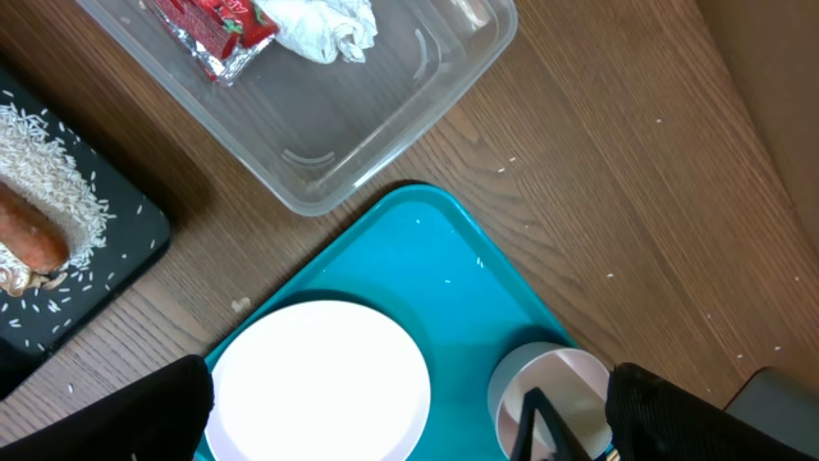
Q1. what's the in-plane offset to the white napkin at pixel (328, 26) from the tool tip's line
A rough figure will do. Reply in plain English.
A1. Shift 6 centimeters to the left and 7 centimeters up.

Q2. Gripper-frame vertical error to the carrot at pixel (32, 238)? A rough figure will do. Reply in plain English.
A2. For the arm to point straight at the carrot at pixel (32, 238), its up/down shift in the gripper's frame is 5 centimeters down.

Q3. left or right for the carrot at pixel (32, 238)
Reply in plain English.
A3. left

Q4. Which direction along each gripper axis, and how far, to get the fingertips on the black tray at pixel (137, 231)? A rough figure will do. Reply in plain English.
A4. The fingertips will meet the black tray at pixel (137, 231) after a gripper-frame move of 20 centimeters to the left, 6 centimeters down and 20 centimeters forward.

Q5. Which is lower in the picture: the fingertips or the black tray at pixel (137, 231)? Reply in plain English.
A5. In the picture, the fingertips appear lower than the black tray at pixel (137, 231).

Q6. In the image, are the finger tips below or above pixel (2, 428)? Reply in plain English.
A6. The finger tips appear above pixel (2, 428) in the image.

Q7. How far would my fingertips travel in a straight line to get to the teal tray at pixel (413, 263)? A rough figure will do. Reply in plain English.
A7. Looks like 27 centimeters.

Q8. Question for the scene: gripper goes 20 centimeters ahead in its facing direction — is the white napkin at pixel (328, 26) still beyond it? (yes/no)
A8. yes

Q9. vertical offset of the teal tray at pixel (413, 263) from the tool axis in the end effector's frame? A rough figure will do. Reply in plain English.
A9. The up/down move of the end effector in its own frame that lines it up with the teal tray at pixel (413, 263) is 11 centimeters down.

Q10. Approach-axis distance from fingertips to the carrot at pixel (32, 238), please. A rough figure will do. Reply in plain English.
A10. Close to 18 centimeters.

